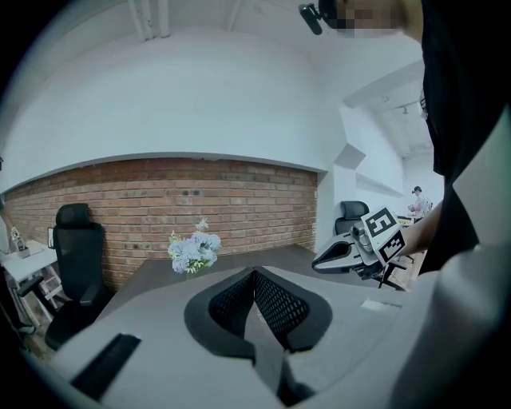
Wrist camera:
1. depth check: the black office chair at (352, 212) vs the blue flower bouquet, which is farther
the black office chair
